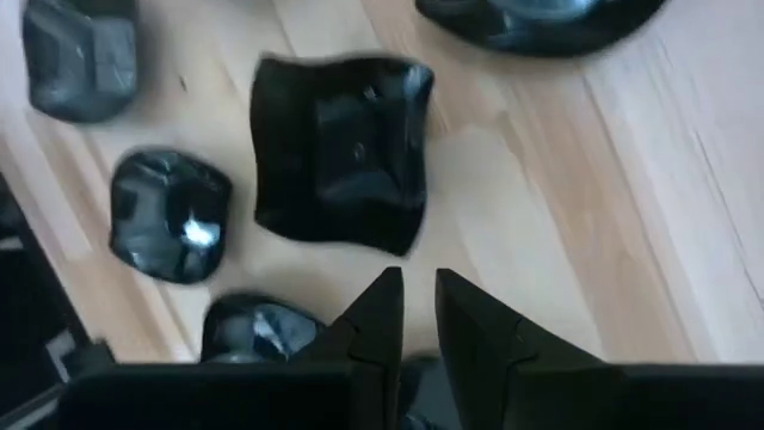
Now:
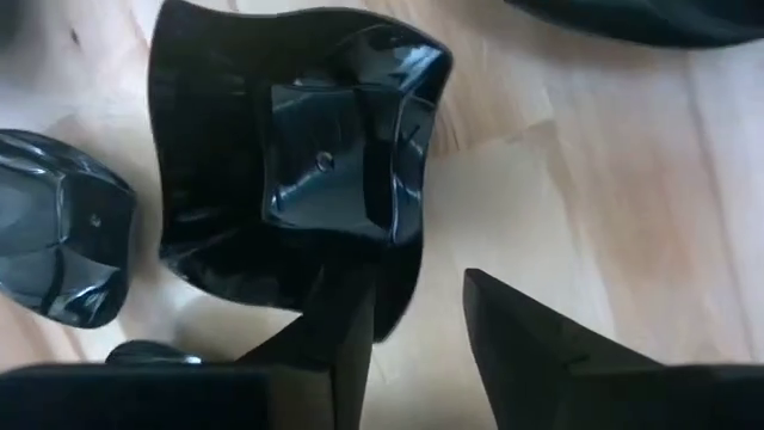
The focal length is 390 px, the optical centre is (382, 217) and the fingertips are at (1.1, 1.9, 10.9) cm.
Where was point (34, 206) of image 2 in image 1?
[163, 201]
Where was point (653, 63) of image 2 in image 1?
[558, 68]
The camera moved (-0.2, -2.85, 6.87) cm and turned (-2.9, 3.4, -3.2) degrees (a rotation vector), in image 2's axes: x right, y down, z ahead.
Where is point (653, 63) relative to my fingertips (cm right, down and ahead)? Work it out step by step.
In image 1: (558, 68)
Lens distortion: small
Corrected for the turn = (558, 68) rotated by (2.9, -3.4, 3.2) degrees = (542, 59)
Shift in x = 542 - 653 = -111 px
Pixels from centre = 542 - 382 = 160 px
Depth = (focal length * move right - pixels from centre * move ahead) / shift = (390 * (-0.2) - 160 * 6.87) / (-111) = (-78 - 1099.2) / (-111) = -1177.2 / (-111) = 10.6 cm
Right of the camera = (x - centre x) * depth / focal length = (653 - 382) * 10.6 / 390 = 7.4 cm
Down from the camera = (y - centre y) * depth / focal length = (63 - 217) * 10.6 / 390 = -4.2 cm
Offset = (right, down, depth) - fingertips = (7.4, -4.2, 10.6) - (1.1, 1.9, 10.9) = (6.3, -6.1, -0.3) cm
Is that point where the fingertips would close? no
